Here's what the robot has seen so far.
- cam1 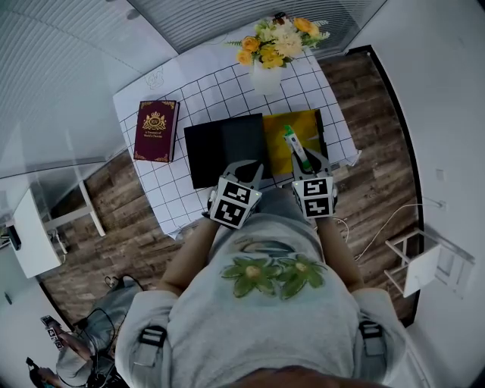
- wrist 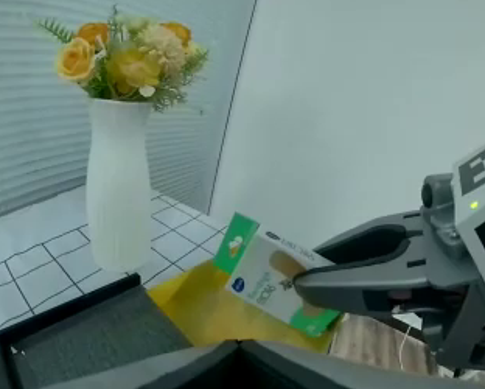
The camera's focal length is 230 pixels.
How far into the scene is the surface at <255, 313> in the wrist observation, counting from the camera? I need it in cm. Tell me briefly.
30.4 cm from the camera.

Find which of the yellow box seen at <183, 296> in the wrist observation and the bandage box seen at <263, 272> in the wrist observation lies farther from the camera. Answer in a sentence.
The yellow box is further.

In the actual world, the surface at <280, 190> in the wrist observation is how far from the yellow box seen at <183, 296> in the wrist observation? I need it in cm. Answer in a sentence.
The distance is about 88.1 cm.

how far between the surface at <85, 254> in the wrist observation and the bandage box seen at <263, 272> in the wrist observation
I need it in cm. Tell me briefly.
Looks like 30.1 cm.

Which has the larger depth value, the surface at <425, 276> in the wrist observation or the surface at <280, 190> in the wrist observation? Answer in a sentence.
The surface at <280, 190> in the wrist observation is deeper.

